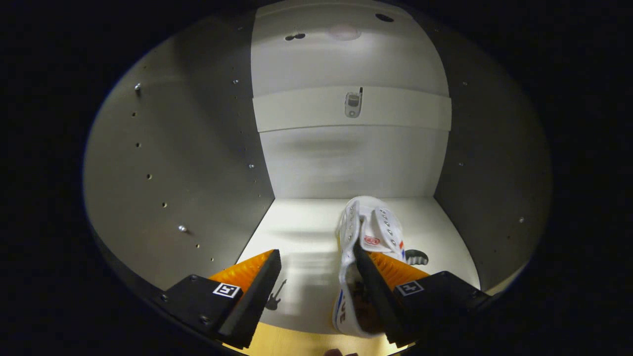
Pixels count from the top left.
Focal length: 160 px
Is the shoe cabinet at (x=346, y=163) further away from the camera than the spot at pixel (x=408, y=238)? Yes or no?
Yes.
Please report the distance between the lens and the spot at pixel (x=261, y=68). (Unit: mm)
190 mm.
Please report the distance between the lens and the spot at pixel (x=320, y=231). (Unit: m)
Roughly 0.24 m from the viewpoint.
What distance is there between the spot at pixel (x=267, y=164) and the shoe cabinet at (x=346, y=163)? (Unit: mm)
Just about 145 mm.
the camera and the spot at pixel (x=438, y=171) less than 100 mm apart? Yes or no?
No.
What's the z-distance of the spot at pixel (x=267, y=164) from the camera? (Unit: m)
The depth is 0.29 m.
